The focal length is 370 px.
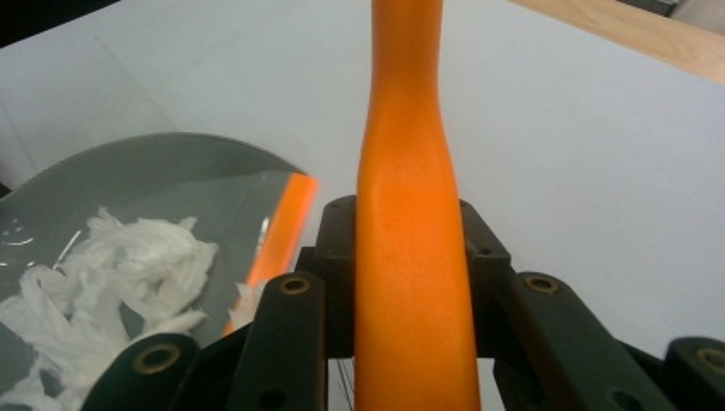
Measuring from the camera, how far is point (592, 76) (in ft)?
0.896

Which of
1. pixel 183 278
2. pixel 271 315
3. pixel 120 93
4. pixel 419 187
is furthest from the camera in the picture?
pixel 120 93

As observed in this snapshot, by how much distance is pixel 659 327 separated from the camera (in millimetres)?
177

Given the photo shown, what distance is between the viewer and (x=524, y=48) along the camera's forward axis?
29.6 cm

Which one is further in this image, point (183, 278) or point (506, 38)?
point (506, 38)

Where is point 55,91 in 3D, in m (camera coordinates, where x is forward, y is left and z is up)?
(0.305, 0.253, 0.094)

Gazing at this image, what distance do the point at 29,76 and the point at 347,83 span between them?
27.6 cm

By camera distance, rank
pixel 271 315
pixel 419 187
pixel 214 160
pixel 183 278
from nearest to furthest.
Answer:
pixel 271 315
pixel 419 187
pixel 183 278
pixel 214 160

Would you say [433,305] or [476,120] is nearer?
[433,305]

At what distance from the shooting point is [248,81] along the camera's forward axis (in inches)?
11.71

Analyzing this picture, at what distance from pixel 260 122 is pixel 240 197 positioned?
0.066m

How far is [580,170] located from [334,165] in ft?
0.509

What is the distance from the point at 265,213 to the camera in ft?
0.748

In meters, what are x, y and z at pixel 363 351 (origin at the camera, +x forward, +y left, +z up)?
(0.070, 0.000, -0.027)

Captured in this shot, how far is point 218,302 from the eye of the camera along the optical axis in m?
0.198

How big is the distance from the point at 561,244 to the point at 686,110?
5.68 inches

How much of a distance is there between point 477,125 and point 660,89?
134 mm

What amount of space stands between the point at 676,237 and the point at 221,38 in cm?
36.5

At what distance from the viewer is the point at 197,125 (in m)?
0.275

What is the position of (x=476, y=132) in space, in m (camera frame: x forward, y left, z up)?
(0.253, -0.078, 0.049)

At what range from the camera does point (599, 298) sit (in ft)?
0.615

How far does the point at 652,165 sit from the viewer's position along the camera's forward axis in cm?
22.7

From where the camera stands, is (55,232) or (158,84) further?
(158,84)
